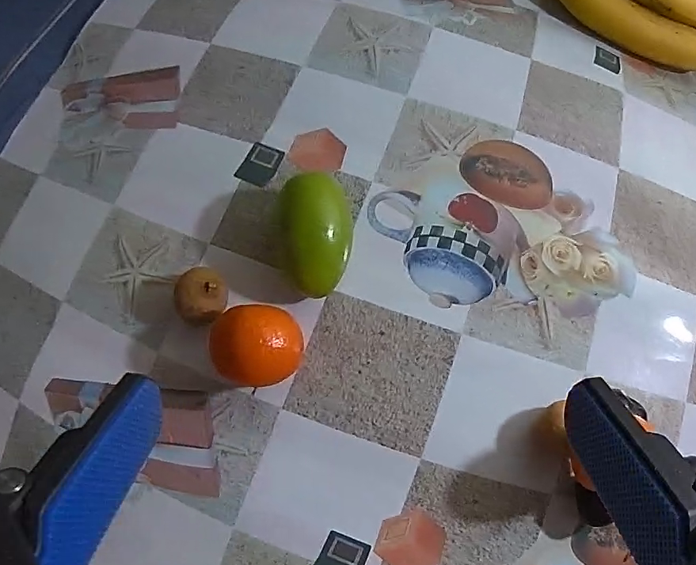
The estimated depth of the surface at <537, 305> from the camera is 22.5 cm.
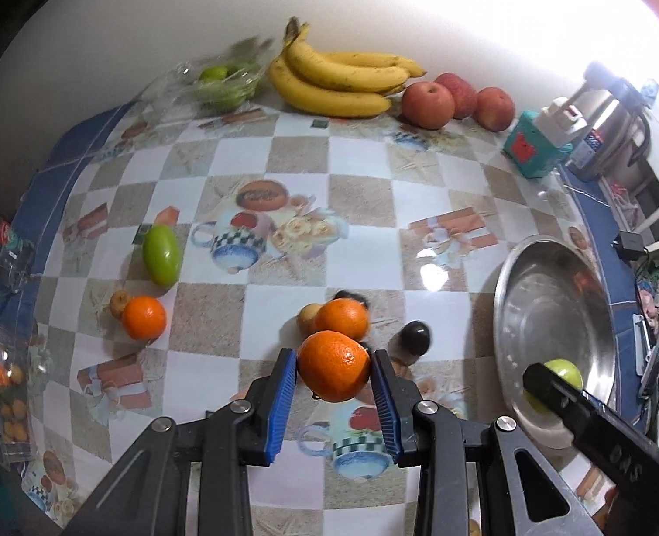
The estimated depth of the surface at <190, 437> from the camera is 6.1 cm.
